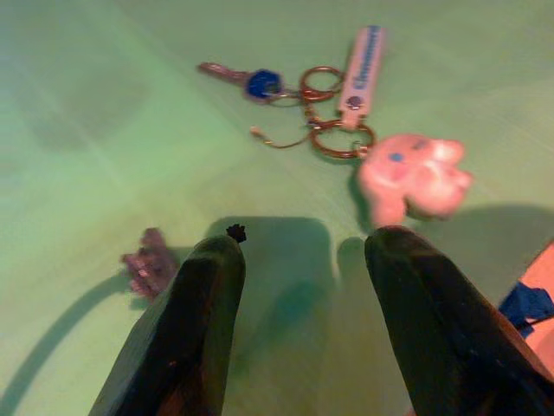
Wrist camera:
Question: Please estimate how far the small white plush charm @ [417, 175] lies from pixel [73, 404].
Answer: 14.1 cm

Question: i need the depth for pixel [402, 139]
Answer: 13.2 cm

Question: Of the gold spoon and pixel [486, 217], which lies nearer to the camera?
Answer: Not in the image

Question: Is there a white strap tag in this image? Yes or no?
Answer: Yes

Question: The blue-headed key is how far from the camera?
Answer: 17.4 cm

